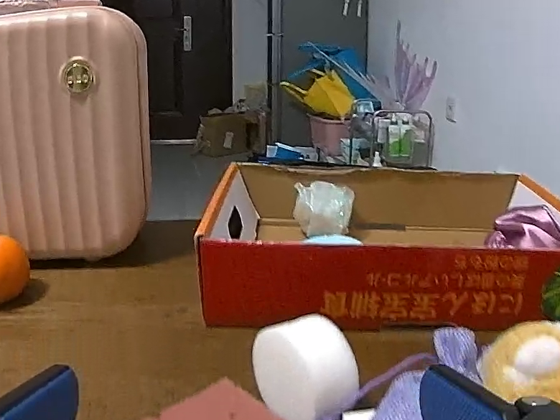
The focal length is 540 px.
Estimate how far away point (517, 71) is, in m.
1.341
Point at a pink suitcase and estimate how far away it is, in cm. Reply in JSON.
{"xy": [0, 115], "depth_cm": 42.6}
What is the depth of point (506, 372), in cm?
22.4
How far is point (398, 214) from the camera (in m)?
0.578
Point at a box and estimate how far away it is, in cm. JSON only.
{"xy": [423, 267], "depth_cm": 35.9}
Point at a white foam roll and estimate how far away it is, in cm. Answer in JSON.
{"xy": [307, 378], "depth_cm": 25.6}
